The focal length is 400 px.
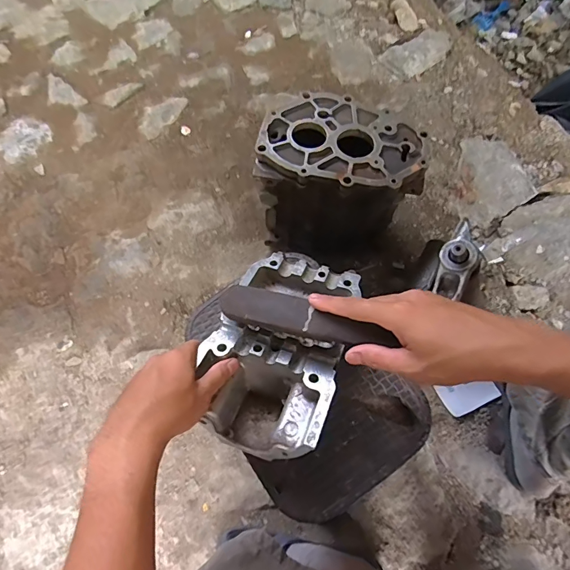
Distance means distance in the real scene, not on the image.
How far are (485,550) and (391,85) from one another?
979mm

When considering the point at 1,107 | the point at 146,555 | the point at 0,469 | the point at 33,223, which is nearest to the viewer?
the point at 146,555

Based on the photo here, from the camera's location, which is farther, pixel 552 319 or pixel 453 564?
pixel 552 319

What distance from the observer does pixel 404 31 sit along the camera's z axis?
1.038 meters

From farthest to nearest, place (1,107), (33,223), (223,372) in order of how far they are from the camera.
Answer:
1. (1,107)
2. (33,223)
3. (223,372)

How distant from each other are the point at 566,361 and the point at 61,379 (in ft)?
2.649

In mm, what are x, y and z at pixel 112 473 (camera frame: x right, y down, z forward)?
(-116, 127, 268)

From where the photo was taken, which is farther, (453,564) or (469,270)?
(453,564)

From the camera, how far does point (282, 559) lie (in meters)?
0.484

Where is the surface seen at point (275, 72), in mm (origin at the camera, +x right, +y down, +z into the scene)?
(-25, -541, 1017)

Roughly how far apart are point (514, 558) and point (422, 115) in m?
0.865

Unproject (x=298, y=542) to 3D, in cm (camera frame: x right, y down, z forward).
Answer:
(1.9, 37.4, 57.9)

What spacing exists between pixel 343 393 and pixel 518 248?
22.13 inches

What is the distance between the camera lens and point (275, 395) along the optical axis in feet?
1.412

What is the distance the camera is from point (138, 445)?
0.280 meters

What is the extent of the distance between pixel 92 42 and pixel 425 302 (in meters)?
1.191

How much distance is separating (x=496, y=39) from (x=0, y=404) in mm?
2300

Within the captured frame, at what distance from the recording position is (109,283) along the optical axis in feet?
2.732

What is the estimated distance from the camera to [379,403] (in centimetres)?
43.5

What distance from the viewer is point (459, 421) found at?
0.688 metres

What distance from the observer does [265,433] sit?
417mm

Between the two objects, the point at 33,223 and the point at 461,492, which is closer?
the point at 461,492

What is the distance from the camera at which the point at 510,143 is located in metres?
0.917
